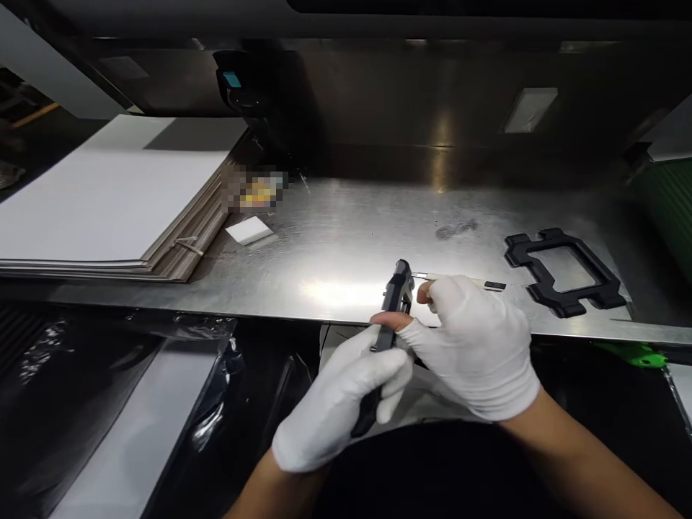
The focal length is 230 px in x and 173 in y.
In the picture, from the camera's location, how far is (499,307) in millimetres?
162

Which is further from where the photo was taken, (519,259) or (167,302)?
(167,302)

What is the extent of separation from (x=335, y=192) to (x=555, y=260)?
0.467 metres

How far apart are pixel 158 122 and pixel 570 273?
928mm

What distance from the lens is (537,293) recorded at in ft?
0.989

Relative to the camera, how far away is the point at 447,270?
0.358 meters

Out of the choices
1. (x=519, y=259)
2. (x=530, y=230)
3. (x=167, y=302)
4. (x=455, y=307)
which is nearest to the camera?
(x=455, y=307)

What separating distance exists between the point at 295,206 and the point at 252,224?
3.99 inches

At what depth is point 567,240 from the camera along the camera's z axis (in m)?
0.333

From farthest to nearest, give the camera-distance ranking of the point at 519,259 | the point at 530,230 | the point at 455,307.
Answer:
the point at 530,230 → the point at 519,259 → the point at 455,307

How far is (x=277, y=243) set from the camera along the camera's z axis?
0.475 metres

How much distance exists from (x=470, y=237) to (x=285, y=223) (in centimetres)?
35.9

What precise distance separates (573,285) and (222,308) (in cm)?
55.7

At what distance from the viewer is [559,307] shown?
0.282m

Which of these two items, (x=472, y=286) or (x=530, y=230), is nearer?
(x=472, y=286)

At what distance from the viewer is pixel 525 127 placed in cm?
41.2

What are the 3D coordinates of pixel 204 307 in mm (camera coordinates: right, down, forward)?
(-217, 100, 438)

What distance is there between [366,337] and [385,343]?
1.9 centimetres

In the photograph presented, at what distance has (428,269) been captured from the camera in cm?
36.4

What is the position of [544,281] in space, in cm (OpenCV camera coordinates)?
(30.3, 4.6, 30.5)

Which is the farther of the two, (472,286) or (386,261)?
(386,261)

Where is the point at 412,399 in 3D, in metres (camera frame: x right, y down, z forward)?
(0.111, 0.312, 0.383)

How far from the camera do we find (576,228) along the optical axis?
0.346 meters
